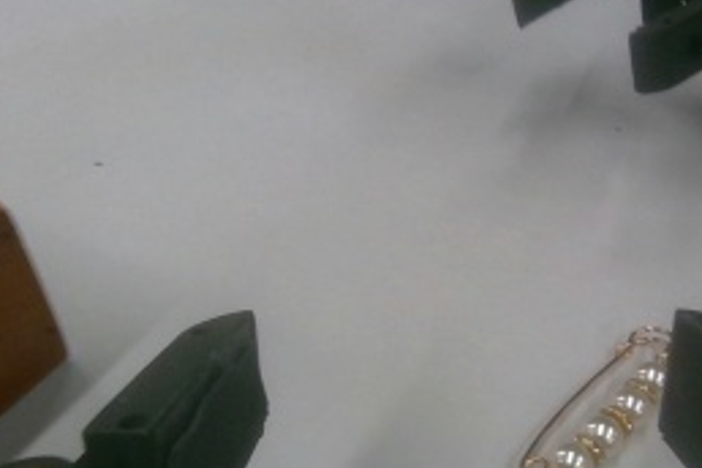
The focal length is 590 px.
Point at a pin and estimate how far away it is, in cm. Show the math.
Position in the image: (599, 425)
Edges: (577, 389), (630, 439)
Apparent size = √((630 − 577)² + (439 − 389)²) = 73 px
Actual size ≈ 2.1 cm
Distance from the camera = focal length × actual size ÷ apparent size = 590 × 2.1 ÷ 73 = 17.0 cm
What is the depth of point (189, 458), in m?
0.070
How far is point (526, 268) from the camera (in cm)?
21.7
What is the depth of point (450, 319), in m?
0.195
